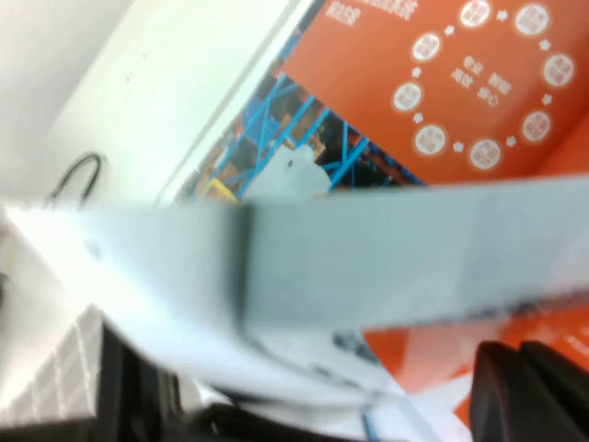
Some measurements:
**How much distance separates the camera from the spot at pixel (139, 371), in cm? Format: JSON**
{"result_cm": 18.2}

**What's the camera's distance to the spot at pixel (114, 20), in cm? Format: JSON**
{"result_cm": 74.0}

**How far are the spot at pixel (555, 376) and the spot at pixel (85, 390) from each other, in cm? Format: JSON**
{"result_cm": 49.6}

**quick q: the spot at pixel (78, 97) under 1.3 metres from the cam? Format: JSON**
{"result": true}

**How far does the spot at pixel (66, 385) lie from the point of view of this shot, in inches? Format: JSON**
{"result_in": 21.6}

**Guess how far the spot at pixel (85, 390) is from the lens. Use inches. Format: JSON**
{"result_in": 20.4}

